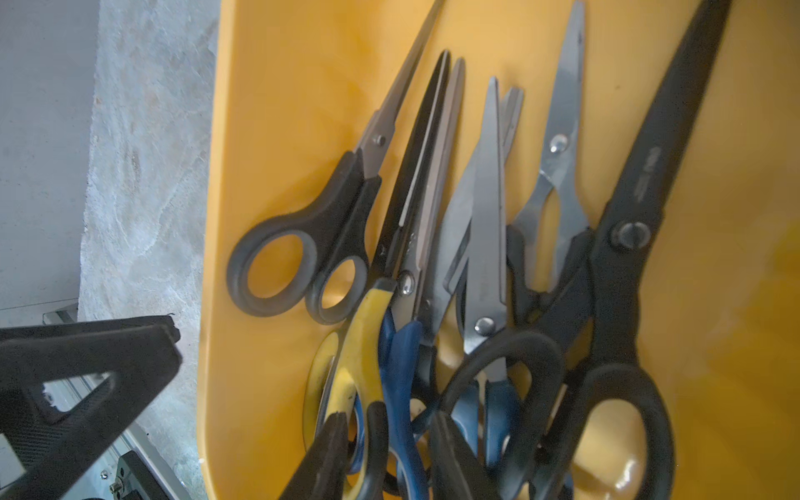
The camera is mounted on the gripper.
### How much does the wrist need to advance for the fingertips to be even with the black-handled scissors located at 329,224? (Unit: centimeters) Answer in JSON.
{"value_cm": 3.9}

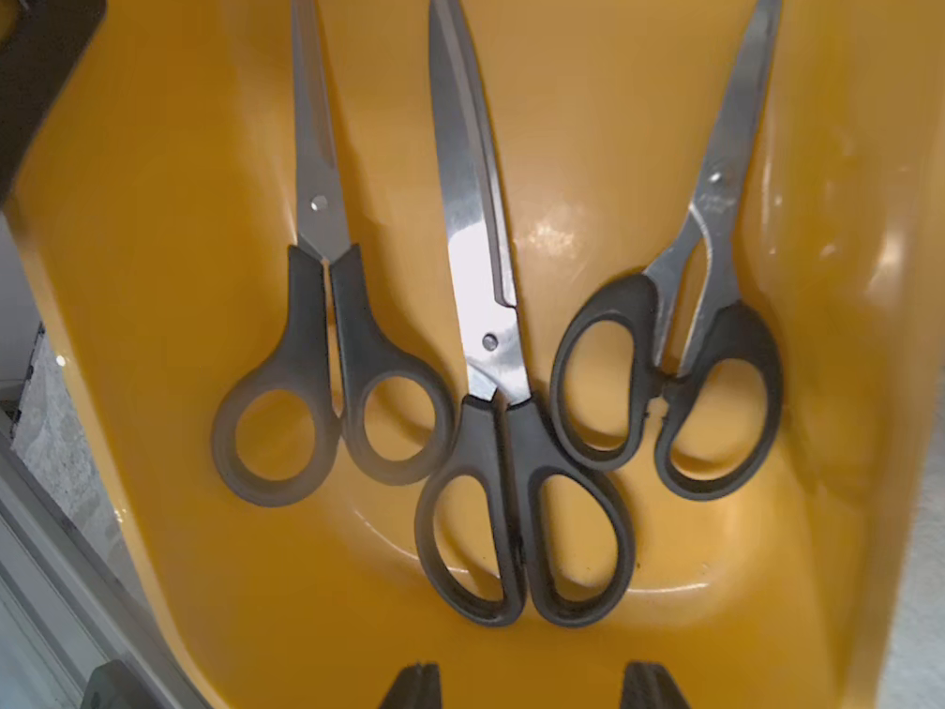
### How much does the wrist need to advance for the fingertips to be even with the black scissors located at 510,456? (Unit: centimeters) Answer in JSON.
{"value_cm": 8.4}

